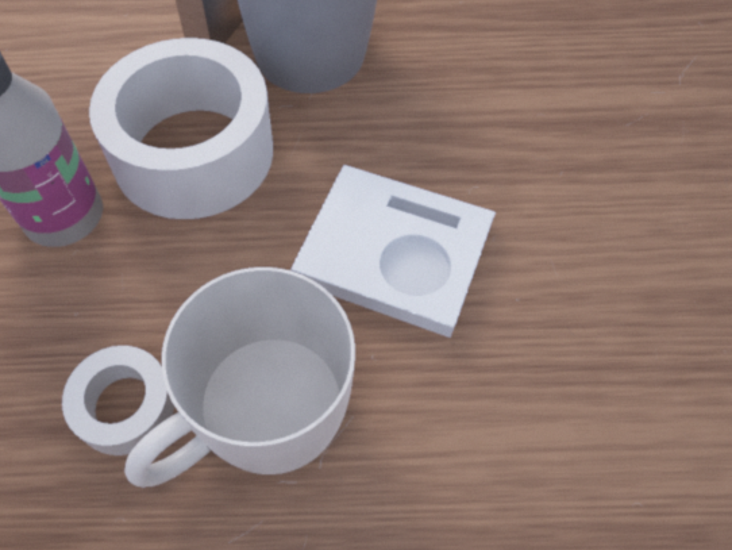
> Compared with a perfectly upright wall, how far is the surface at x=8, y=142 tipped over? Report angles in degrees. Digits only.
28
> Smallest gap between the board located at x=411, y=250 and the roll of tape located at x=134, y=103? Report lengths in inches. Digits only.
2
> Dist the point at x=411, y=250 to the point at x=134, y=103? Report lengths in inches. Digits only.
8
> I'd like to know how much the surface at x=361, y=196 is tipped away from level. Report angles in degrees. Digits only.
0
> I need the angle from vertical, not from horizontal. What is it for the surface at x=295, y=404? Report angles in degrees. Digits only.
90
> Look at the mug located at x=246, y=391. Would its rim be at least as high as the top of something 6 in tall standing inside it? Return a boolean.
false
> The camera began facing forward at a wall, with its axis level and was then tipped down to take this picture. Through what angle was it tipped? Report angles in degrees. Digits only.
60
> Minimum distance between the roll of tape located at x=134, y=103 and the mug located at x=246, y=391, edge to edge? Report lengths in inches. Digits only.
3
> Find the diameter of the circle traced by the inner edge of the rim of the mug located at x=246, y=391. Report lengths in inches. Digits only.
3
